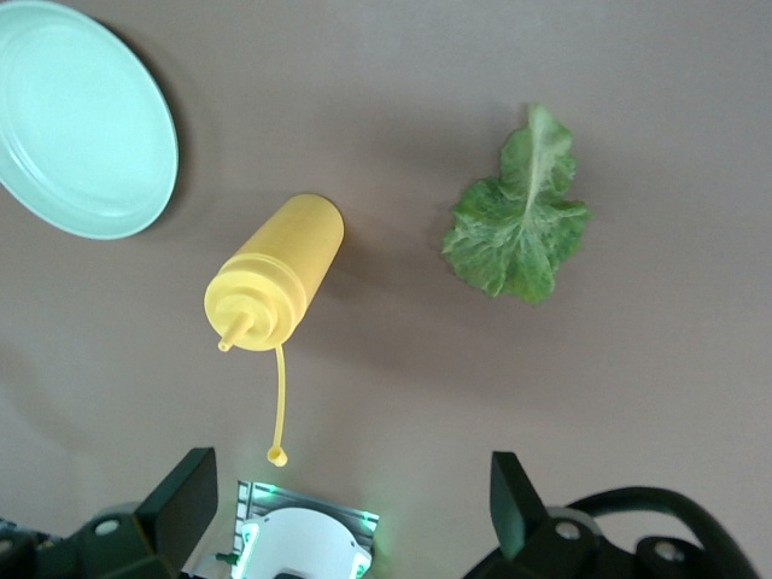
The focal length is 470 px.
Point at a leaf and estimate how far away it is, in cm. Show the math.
Location: (520, 223)
Opposite edges: (477, 288), (572, 141)
Size in the image = √((572 - 477)² + (288 - 141)²) = 175 px
Real size ≈ 15.0 cm
Depth = focal length × real size / size in the image = 470 × 15.0 / 175 = 40.3 cm
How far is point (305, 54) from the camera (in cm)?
37.7
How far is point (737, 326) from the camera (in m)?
0.43
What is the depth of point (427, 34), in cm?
35.8
